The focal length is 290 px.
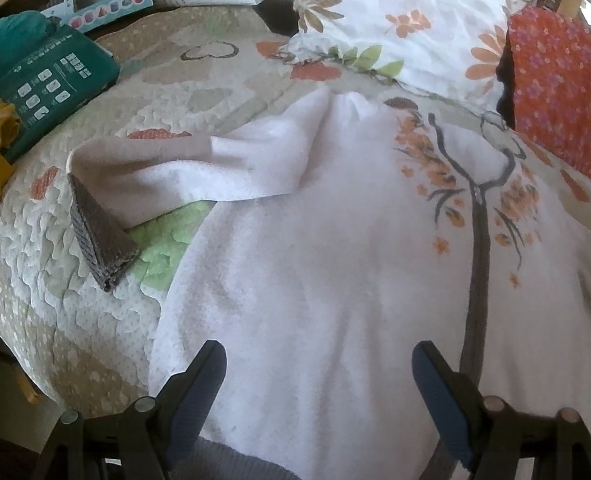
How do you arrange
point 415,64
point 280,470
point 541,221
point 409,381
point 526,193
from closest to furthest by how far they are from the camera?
point 280,470
point 409,381
point 541,221
point 526,193
point 415,64

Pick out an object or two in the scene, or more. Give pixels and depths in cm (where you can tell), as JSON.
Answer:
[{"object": "grey cuff", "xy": [101, 237], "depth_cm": 15.8}, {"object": "quilted bed cover", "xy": [39, 289]}, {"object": "small white sweater", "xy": [347, 256], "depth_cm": 21.7}, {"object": "teal package", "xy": [53, 86]}, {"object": "floral pillow", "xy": [408, 10]}]

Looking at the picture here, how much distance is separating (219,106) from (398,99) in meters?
0.278

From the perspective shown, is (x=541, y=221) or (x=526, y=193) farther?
(x=526, y=193)

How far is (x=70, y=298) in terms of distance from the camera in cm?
17.2

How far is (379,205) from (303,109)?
0.173 meters

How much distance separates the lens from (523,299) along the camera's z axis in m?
0.207

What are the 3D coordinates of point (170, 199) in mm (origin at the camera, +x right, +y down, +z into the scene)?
(-102, -34, 223)

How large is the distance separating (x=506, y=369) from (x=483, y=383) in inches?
1.13

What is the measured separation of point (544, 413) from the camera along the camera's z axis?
13.9cm

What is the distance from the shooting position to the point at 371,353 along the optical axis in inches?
6.88

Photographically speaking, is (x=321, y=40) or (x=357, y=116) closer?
(x=357, y=116)

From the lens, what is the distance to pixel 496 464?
39 millimetres

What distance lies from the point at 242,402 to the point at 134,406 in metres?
0.105

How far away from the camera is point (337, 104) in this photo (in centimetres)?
36.9

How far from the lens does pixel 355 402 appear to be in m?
0.157

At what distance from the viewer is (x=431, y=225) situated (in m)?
0.248

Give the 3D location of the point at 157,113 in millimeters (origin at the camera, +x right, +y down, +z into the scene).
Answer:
(-173, -160, 312)
